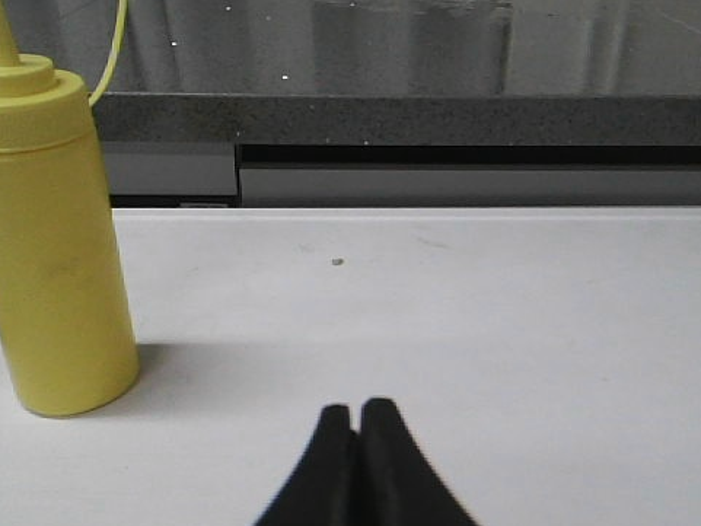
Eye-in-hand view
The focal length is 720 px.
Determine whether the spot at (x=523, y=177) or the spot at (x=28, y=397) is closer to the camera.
the spot at (x=28, y=397)
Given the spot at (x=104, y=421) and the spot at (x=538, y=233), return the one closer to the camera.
the spot at (x=104, y=421)
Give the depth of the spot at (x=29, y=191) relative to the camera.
31.0 centimetres
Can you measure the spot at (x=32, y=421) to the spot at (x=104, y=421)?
3.6 centimetres
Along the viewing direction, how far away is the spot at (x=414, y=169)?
58.8 centimetres
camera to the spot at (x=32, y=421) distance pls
36.8 centimetres
